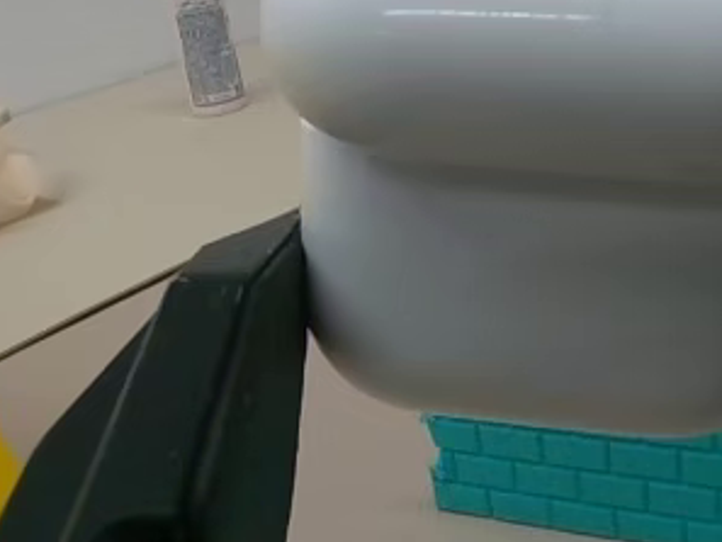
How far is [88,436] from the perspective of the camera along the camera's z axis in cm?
6.8

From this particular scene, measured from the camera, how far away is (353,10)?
7.3 cm

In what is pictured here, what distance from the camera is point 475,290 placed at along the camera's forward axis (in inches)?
3.46

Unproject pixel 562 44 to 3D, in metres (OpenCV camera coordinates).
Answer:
(0.015, -0.017, 0.071)

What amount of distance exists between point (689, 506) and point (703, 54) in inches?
5.40

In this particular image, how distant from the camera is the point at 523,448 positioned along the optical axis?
0.200 meters

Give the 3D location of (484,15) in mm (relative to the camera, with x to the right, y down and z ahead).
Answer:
(9, -19, 71)

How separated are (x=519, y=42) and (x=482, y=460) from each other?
148mm

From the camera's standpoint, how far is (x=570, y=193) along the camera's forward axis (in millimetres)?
82

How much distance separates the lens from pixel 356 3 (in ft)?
0.238

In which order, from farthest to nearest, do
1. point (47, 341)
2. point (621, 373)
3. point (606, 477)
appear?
1. point (47, 341)
2. point (606, 477)
3. point (621, 373)

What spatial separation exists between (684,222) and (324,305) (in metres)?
0.035

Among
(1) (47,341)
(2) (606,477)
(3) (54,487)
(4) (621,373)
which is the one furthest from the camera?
(1) (47,341)

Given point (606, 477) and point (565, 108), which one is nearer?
point (565, 108)

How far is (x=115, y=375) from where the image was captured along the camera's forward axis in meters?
0.073

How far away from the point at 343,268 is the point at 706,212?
0.034 metres

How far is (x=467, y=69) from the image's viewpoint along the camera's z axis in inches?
2.85

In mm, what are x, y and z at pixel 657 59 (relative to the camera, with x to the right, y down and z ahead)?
(22, -16, 69)

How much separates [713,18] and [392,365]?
4.5cm

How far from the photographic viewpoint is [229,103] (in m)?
0.622

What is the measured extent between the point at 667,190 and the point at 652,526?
129 millimetres

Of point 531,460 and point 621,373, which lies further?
point 531,460
